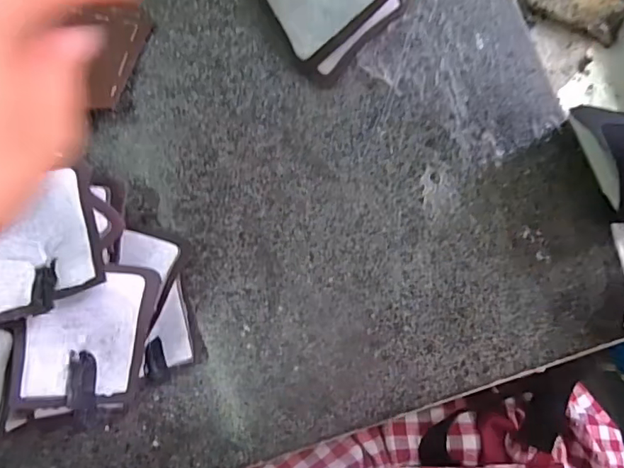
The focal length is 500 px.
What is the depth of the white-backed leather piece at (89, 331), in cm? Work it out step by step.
Endpoints: (16, 339), (146, 339)
Physical size ~ 7.3 cm
Size in pixels = 146 - 16 = 130 px
Depth = focal length * physical size / size in pixels = 500 * 7.3 / 130 = 28.1 cm
